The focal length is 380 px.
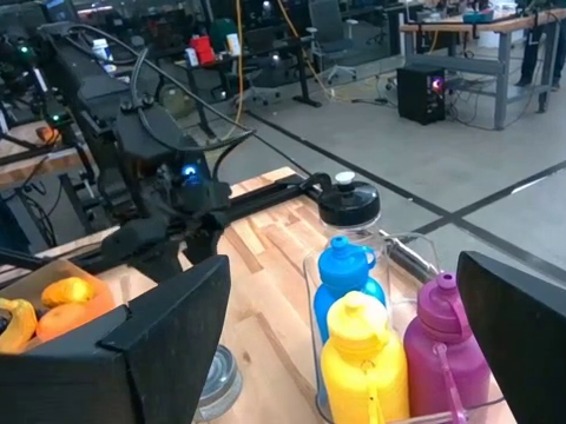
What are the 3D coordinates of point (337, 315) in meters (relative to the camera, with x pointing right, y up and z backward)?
(0.043, -0.080, -0.296)

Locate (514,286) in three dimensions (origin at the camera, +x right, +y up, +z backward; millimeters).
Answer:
(49, -16, -78)

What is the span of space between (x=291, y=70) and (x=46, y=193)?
3147 mm

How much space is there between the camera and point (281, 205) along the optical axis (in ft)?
2.860

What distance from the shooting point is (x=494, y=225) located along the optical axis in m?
2.093

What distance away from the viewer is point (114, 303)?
0.637 metres

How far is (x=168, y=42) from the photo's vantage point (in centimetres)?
369.7

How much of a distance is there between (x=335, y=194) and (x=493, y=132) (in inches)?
131.17

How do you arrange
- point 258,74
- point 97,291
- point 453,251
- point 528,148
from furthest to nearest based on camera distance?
point 258,74
point 528,148
point 453,251
point 97,291

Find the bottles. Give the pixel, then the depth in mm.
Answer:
[356,336], 282 mm

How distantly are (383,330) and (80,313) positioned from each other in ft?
1.599

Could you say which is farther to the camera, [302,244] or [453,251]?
[453,251]

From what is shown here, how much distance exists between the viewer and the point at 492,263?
0.091 m

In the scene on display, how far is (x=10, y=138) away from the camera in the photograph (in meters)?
1.647

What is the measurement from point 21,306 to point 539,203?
2508mm

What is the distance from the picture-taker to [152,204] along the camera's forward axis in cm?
45.2

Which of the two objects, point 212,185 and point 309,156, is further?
point 309,156

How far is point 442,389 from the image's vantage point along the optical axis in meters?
0.294
